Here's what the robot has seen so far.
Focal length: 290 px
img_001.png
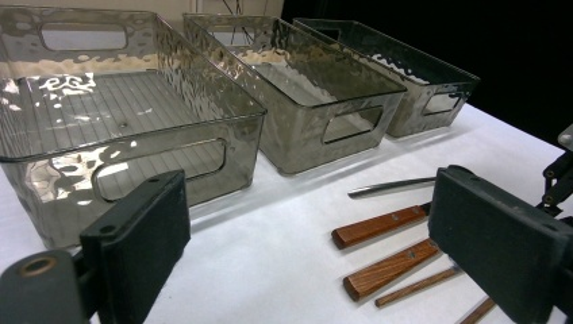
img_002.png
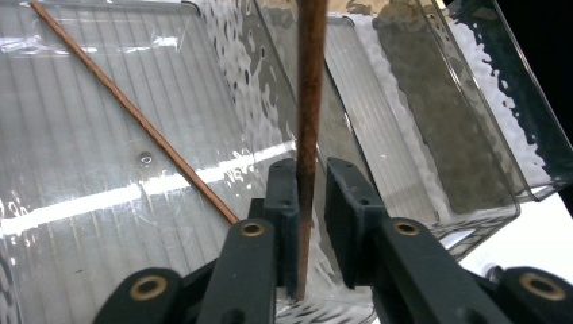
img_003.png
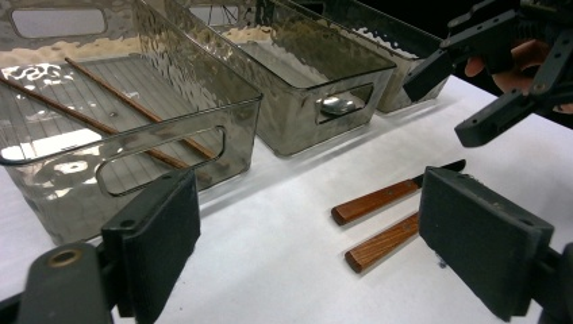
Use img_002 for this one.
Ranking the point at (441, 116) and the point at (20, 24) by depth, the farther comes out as the point at (441, 116).
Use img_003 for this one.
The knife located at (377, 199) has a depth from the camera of 10.0 in.
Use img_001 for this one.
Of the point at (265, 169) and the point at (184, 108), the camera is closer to the point at (265, 169).
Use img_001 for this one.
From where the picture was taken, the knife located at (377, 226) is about 9.4 in away.
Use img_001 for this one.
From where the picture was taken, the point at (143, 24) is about 14.3 in away.
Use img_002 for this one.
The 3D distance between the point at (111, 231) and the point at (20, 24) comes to 5.6 in.
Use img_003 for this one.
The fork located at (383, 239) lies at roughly 8.7 in from the camera.
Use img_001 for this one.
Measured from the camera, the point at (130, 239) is 2.4 in away.
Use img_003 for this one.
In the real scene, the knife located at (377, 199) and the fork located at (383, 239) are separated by 1.7 in, point to point.
